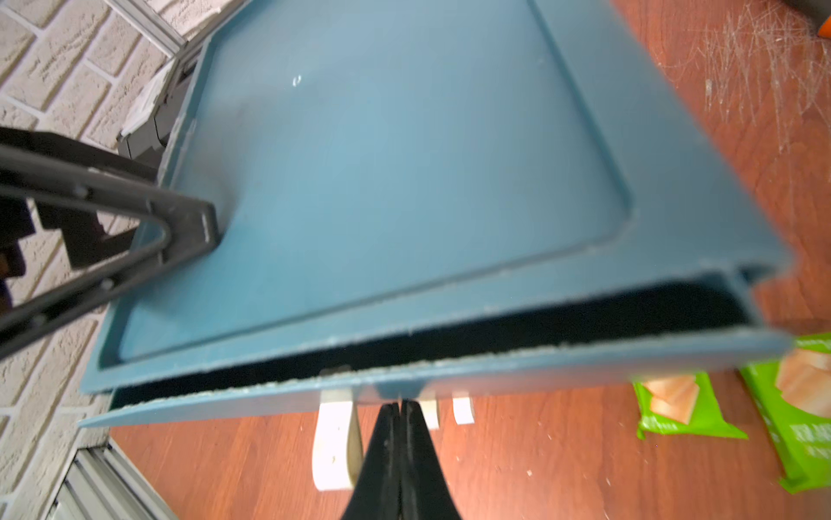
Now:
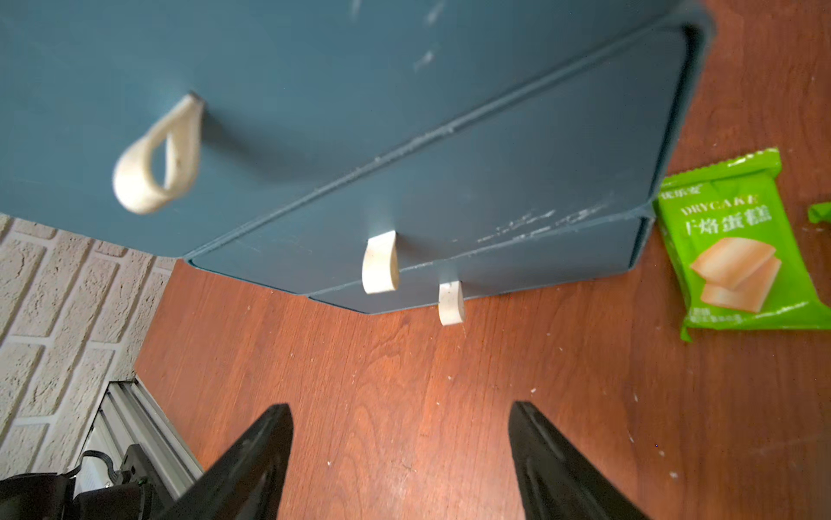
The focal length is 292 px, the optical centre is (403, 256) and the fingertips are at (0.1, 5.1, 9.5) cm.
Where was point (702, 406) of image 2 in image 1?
[655, 490]
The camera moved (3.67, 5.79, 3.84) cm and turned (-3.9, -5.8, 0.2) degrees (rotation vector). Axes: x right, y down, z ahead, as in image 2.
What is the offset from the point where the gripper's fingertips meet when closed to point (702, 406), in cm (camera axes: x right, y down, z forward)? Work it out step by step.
In image 1: (655, 490)
Lens distortion: small, but non-square pixels can throw off triangulation
Depth by eye ≈ 13.2 cm
Right of the camera ≈ 13.6 cm
Down from the camera ≈ 6.3 cm
From the fingertips = (right, down, depth) - fingertips = (13.6, 6.3, 13.2) - (0.1, 5.1, 9.5) = (13.5, 1.2, 3.7) cm
Would closing now pinch that exact spot? no
